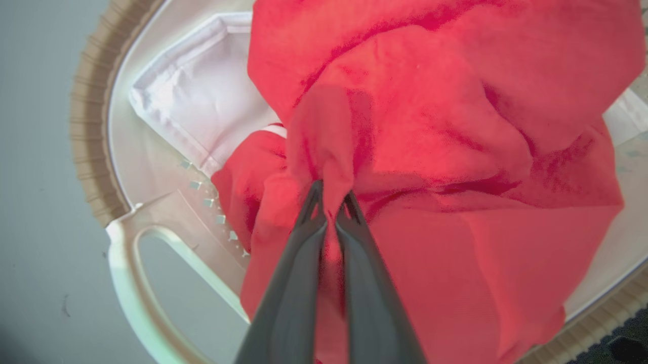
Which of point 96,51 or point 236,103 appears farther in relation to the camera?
point 236,103

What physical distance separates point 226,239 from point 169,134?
0.071m

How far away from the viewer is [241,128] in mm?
166

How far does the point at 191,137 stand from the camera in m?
0.149

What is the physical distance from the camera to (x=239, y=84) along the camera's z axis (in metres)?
0.155

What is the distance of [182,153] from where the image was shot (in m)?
0.149

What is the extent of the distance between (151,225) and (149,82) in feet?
0.248

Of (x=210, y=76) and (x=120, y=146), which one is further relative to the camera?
(x=210, y=76)

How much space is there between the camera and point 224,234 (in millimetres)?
153

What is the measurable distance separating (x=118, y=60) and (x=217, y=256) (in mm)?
109

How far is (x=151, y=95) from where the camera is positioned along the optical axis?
0.417ft

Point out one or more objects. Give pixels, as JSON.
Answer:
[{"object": "basket", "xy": [96, 151]}, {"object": "clothing", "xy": [455, 151]}]

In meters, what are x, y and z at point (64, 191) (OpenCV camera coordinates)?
(-0.301, -0.001, 0.260)

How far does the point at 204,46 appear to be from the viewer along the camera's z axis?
5.44 inches

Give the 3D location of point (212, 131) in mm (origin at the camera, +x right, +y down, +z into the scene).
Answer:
(-75, -40, 158)

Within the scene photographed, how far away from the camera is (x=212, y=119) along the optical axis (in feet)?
0.511

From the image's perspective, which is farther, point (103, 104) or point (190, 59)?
point (190, 59)

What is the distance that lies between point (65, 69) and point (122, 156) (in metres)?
0.232
